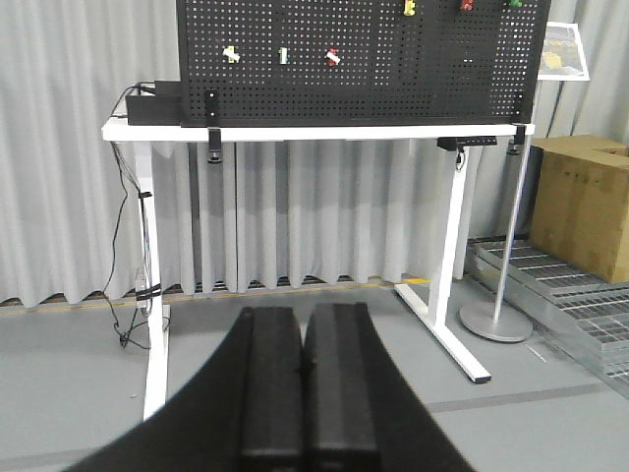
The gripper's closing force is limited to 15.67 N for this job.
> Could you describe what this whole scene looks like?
A white table with metal-style legs stands on a grey floor, with a dark perforated board rising above it that holds a few small colourful pieces. Behind it is a pale, vertically ridged wall or curtain, and a brown cardboard box sits on the right. The dark fingers of a gripper reach in from the bottom of the view.
> Who's closer to the camera, the spot at pixel x=154, y=308 or the point at x=333, y=55?
The point at x=333, y=55.
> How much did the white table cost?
I can't tell the table's price from a photo.
> I need to know which of the spot at pixel x=576, y=385 and the spot at pixel x=131, y=425 is farther from the camera.
The spot at pixel x=576, y=385.
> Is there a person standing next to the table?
No, nobody is visible in the photo.
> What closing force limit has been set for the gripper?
The closing force limit is 15.67 N.
